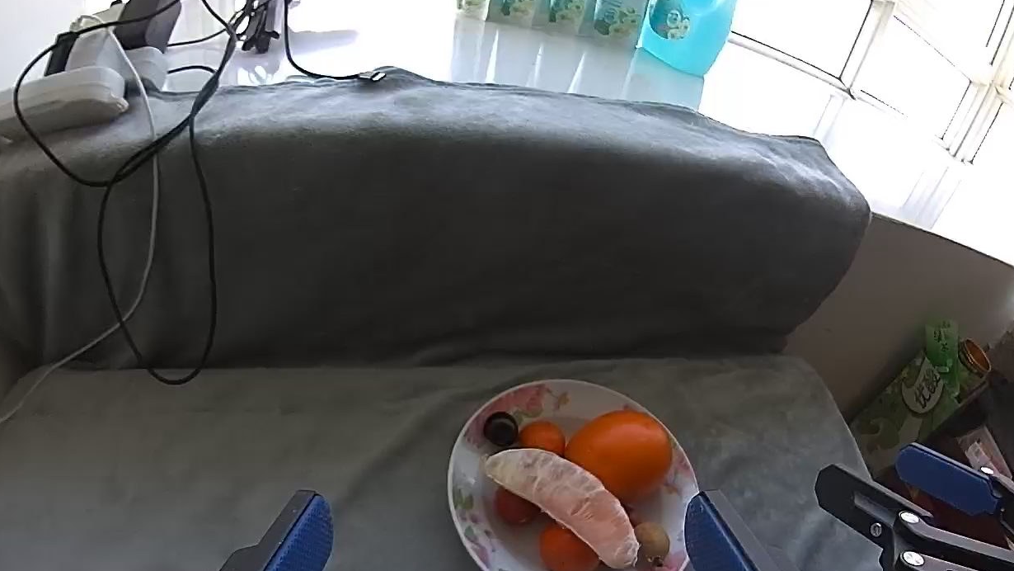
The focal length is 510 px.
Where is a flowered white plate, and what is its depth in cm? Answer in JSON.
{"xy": [475, 540], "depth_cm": 29.4}
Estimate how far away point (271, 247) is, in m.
0.315
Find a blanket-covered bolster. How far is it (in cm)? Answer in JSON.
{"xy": [393, 221], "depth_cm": 32.3}
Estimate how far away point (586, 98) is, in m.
0.362
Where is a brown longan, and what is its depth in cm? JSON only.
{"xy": [651, 540], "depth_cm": 30.0}
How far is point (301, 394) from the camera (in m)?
0.366
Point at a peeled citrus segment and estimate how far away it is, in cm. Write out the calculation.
Location: (567, 506)
Edges: (553, 521), (589, 473)
Span in pixels = √((589 - 553)² + (521 - 473)²) = 60 px
Physical span ≈ 3.7 cm
Distance = focal length × physical span / span in pixels = 510 × 3.7 / 60 = 31.4 cm
